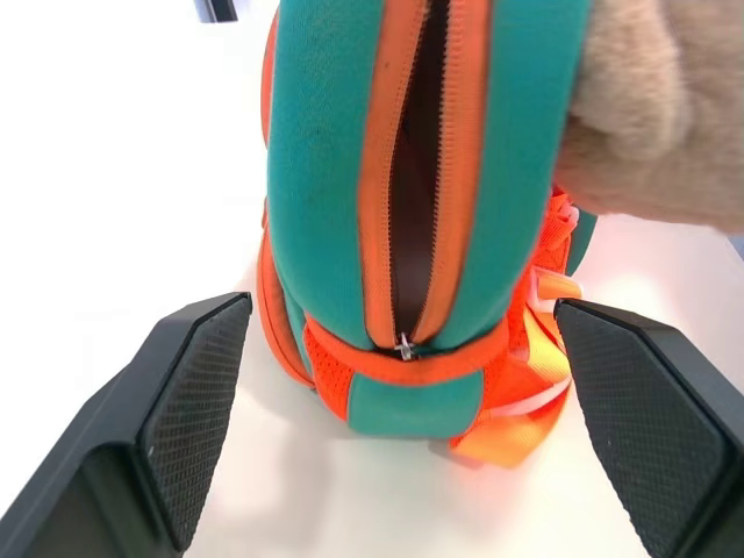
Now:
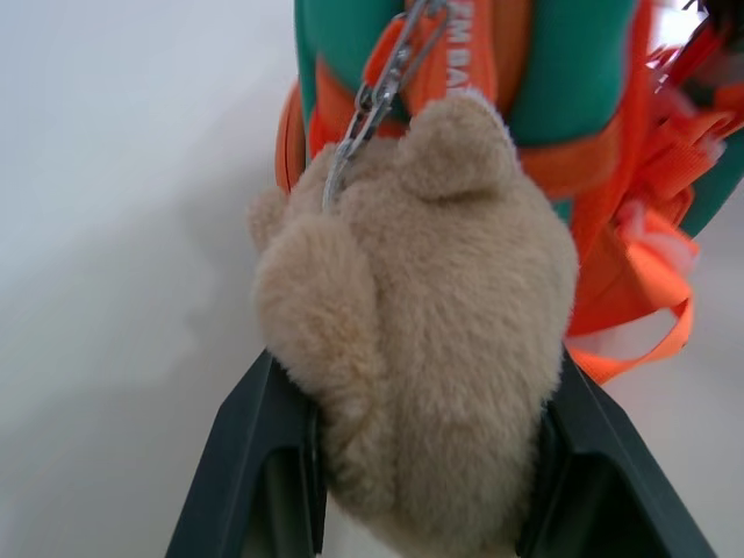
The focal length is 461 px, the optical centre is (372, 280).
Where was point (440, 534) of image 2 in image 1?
out of view
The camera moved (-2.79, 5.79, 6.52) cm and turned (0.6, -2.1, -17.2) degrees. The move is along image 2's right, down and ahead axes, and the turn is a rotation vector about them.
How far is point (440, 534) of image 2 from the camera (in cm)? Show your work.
Match in image 1: out of view, so can't triangulate
Estimated depth ≈ 6.7 cm
